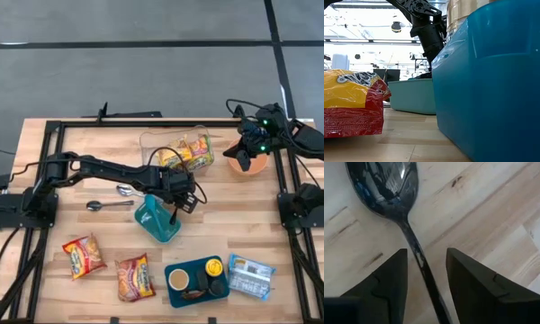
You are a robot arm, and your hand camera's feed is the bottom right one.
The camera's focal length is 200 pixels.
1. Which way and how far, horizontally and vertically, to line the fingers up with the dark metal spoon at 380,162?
left 2.8cm; up 4.9cm
